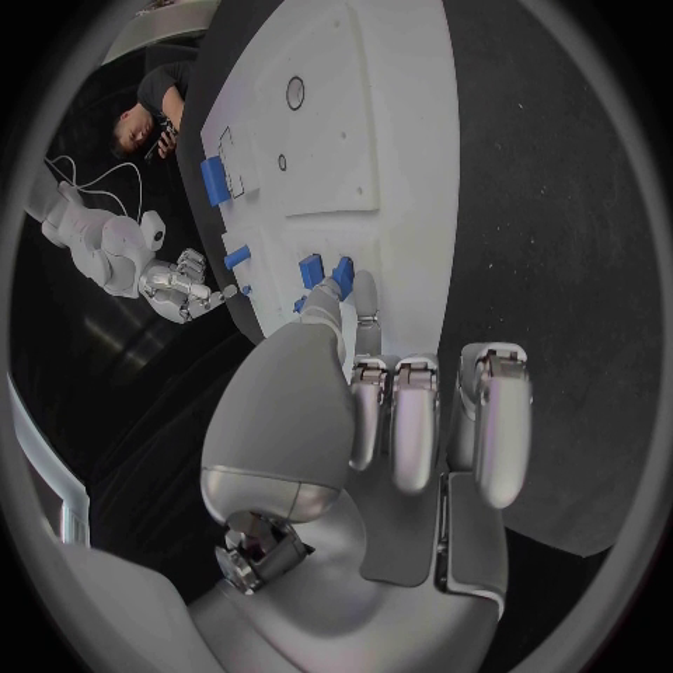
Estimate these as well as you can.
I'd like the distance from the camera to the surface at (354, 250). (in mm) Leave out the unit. 135
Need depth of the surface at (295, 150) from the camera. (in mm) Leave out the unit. 121
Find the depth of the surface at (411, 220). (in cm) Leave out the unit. 10.4
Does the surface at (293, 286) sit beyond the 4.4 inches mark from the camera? Yep.
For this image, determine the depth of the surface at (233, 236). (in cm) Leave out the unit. 26.9
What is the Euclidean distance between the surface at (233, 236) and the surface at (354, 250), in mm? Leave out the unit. 246
